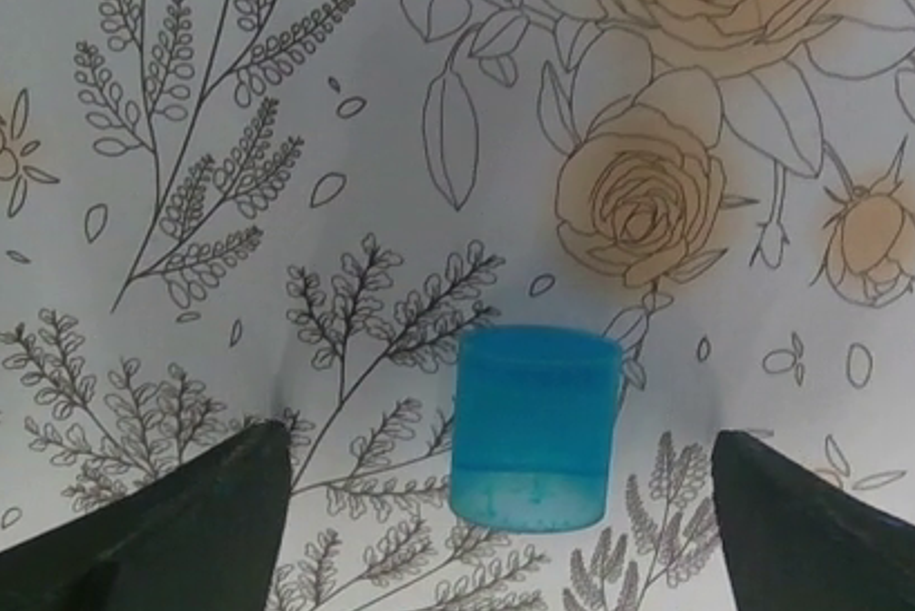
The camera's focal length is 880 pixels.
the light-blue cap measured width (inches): 1.0
